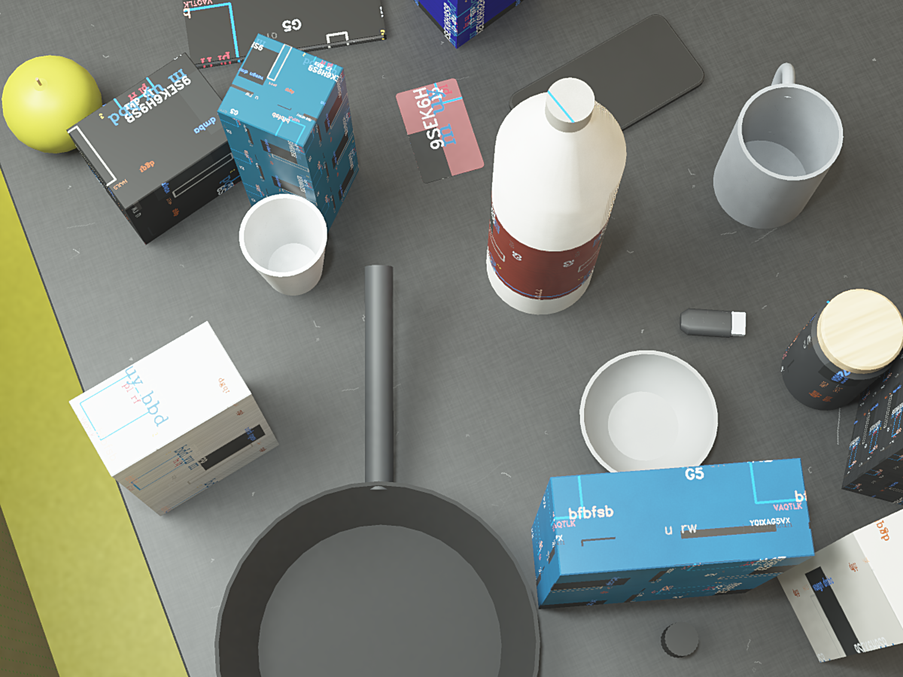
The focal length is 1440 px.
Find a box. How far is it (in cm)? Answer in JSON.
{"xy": [175, 421], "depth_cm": 97.5}
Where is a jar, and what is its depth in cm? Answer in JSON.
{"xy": [843, 349], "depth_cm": 103.9}
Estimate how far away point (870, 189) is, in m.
1.207
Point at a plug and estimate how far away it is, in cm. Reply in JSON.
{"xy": [712, 323], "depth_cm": 116.1}
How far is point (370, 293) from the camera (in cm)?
110.8
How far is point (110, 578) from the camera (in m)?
2.017
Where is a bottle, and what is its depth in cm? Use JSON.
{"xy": [552, 196], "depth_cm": 94.4}
